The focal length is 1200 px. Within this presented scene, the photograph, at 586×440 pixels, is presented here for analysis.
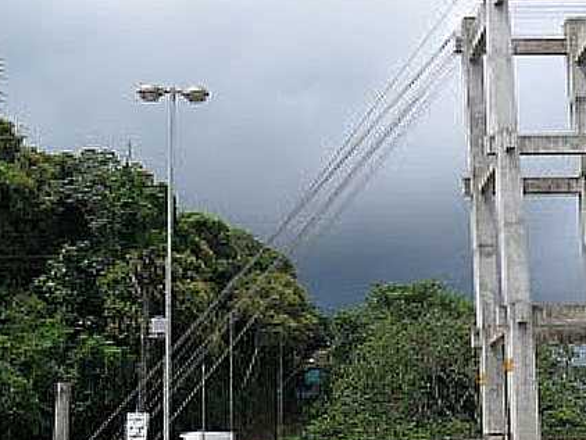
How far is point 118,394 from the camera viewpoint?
22514mm

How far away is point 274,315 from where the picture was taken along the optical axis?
2678 centimetres

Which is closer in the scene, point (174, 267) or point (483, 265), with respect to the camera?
point (483, 265)

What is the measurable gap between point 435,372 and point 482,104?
705 cm

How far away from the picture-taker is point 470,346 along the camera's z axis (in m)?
20.9

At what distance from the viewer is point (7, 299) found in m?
23.0

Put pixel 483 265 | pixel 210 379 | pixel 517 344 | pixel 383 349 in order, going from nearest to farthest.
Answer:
pixel 517 344, pixel 483 265, pixel 383 349, pixel 210 379

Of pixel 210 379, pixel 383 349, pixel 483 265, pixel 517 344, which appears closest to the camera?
pixel 517 344

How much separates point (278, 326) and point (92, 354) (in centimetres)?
556

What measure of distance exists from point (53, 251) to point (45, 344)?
9.41 feet

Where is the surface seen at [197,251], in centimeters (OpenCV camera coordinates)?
(-198, 67, 2521)

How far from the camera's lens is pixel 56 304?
2280cm

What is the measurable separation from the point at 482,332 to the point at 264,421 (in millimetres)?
12913

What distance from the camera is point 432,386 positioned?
20.8m

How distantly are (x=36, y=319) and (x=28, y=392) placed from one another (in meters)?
2.03

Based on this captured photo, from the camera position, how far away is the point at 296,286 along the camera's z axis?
2828 centimetres

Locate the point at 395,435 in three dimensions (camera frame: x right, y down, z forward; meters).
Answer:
(1.67, 3.53, 19.55)

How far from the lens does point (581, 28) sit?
570 inches

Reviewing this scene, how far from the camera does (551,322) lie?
12615 millimetres

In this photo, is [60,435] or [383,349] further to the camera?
[383,349]

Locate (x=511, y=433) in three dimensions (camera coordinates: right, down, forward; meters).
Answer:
(2.29, 2.24, 12.42)

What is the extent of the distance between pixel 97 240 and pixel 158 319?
12.4 meters

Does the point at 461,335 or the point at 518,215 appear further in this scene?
the point at 461,335
